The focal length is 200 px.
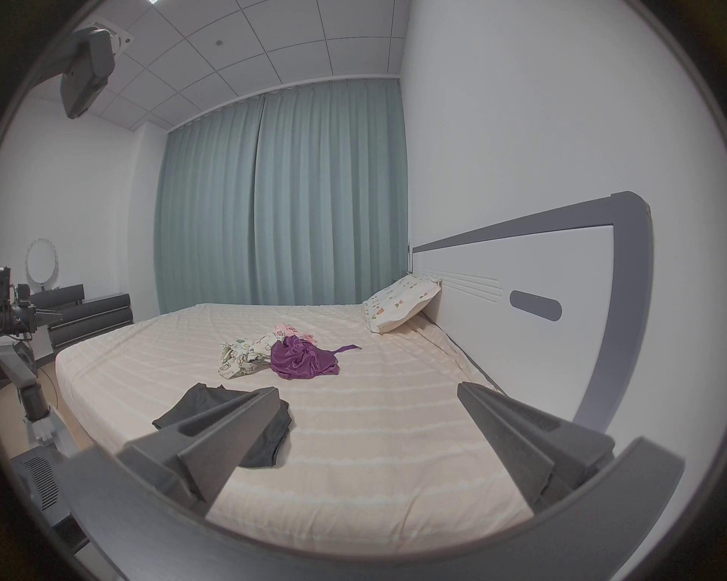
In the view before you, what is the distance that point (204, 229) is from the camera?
182.3 centimetres

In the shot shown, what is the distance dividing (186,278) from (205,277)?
0.334 meters

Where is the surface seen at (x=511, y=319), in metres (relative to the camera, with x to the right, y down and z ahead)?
(0.359, 0.067, 0.403)

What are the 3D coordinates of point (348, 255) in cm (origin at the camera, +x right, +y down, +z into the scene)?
(-13.9, -34.0, 185.5)

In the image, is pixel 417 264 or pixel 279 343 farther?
pixel 417 264

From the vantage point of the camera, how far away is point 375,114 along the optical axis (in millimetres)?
1623

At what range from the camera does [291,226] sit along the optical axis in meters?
1.821

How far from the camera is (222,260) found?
1872 millimetres

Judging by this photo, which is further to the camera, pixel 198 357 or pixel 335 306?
pixel 335 306

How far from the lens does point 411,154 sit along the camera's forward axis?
4.801 feet

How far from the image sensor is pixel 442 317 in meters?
0.874

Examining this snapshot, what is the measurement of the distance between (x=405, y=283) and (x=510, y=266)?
836mm

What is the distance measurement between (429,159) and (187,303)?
2912mm

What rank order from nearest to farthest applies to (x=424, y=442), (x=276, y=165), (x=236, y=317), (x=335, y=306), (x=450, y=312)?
(x=424, y=442), (x=450, y=312), (x=236, y=317), (x=335, y=306), (x=276, y=165)

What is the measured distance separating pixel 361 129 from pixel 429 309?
74.79 inches

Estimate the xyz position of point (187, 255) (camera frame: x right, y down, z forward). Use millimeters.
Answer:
(-2113, -432, 1867)

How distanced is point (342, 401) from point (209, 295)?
2281mm

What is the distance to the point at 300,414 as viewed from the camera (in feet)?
1.373

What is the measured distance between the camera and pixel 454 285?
29.92 inches

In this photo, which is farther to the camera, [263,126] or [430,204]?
[263,126]

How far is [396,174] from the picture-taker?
173.4 centimetres

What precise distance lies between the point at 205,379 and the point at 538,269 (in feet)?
3.112

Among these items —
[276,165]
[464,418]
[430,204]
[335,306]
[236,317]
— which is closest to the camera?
[464,418]
